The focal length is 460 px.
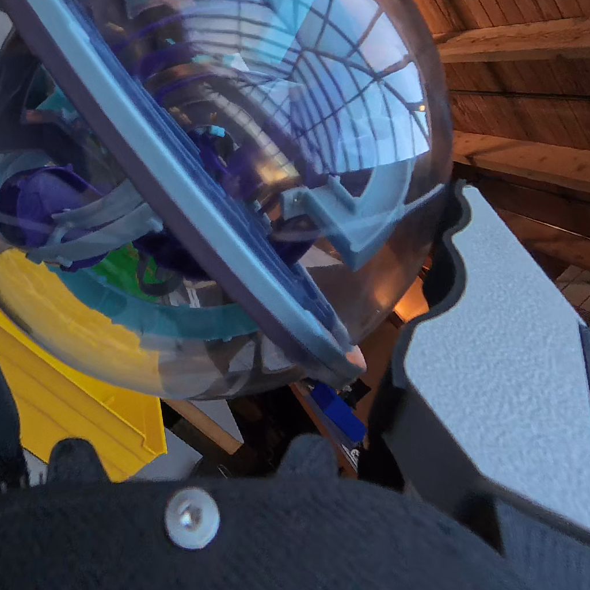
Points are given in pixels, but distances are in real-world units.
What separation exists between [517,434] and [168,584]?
0.049m

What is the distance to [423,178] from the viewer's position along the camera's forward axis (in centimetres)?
11.6

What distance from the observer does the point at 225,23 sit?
0.090 meters

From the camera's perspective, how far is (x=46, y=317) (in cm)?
10.6

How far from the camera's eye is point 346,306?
0.379ft

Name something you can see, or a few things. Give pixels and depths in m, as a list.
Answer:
- yellow bin (79, 415): 0.518 m
- sphere (191, 156): 0.087 m

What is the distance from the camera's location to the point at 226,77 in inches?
3.59

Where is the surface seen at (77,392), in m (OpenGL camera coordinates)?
(-0.241, -0.104, -0.504)

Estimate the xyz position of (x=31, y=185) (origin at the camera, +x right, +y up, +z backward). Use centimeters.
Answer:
(-5.9, 2.4, -9.2)

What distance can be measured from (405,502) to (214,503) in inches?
0.83

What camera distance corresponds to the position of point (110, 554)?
5.1 centimetres

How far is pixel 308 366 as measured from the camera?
0.106 metres

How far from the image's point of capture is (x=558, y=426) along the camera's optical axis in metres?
0.077
